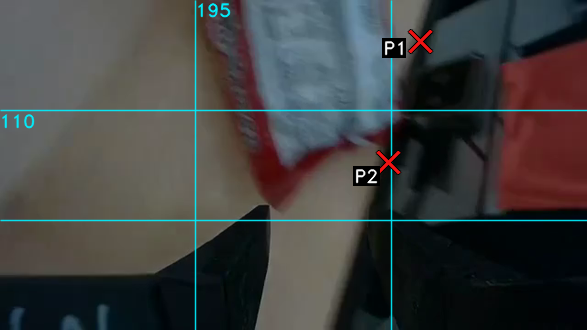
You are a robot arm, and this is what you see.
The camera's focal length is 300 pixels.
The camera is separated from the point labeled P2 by 7.9 inches.
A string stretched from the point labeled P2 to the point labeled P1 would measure 4.5 inches.
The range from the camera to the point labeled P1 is 9.5 inches.
